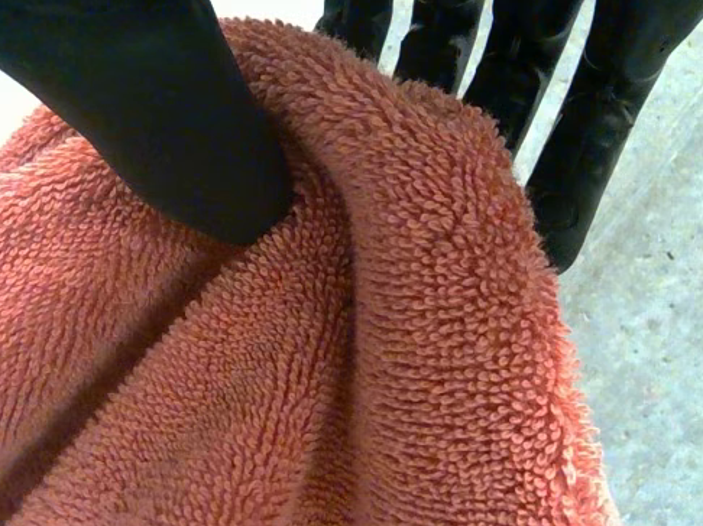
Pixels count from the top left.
**Range to the spot at pixel (x=680, y=350)? (in centimetres) Just the number.**
59.9

**So how far away from us is the spot at pixel (x=655, y=357) in this picture? (in centimetres) Just the number.**
61.1

**Compute the norm of the vector from the spot at pixel (x=645, y=338) to the spot at pixel (x=595, y=231). (in centimetres) Just the number.**
13.7

**Compute the depth of the spot at pixel (x=644, y=343) in camera coordinates. (in centimetres) Just the number.**
62.0

**How much distance separates the camera from the spot at pixel (x=595, y=231)? (in centimetres) Just the number.**
67.4

**In this picture, how far from the camera is the spot at pixel (x=650, y=466)? (in centimetres) Just the number.**
59.4

**How far is the spot at pixel (x=655, y=357) to the spot at pixel (x=644, y=343)? (in centimetres) Just the number.**
1.9

**Depth estimate for the spot at pixel (x=645, y=338), please. (in centimetres) Just the number.**
62.0

